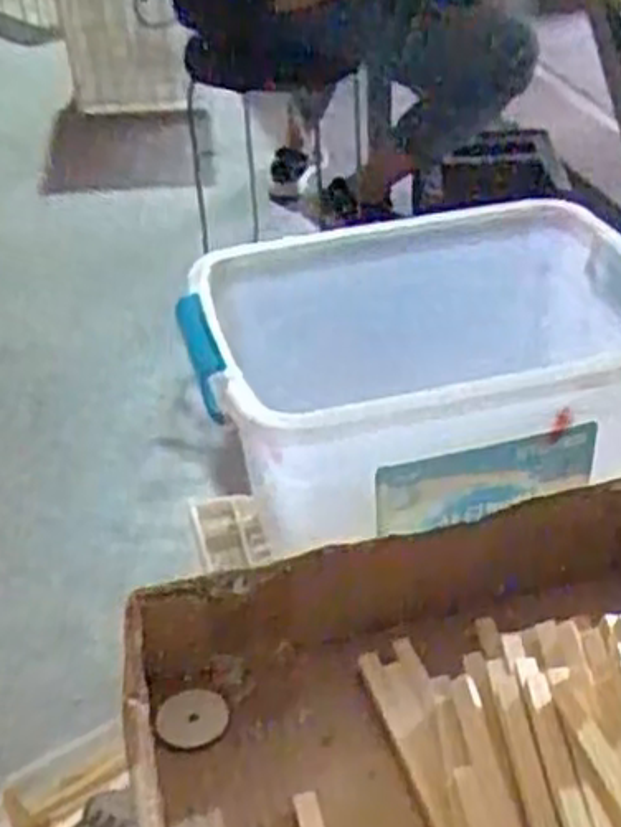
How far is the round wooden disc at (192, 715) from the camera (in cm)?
56.2
